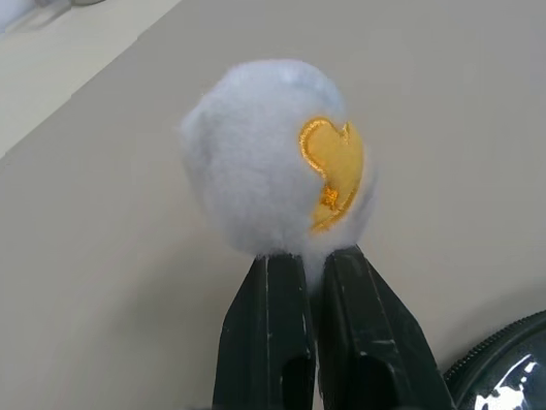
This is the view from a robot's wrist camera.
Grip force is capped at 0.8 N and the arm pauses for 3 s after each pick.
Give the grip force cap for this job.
0.8 N
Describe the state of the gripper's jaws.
Closed, pinching an object
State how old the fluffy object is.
The photo can't show how old the fluffy object is.
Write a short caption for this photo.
Gripper holding a fluffy white plush
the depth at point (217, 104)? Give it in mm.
86mm
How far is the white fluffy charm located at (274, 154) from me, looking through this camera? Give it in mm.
79mm
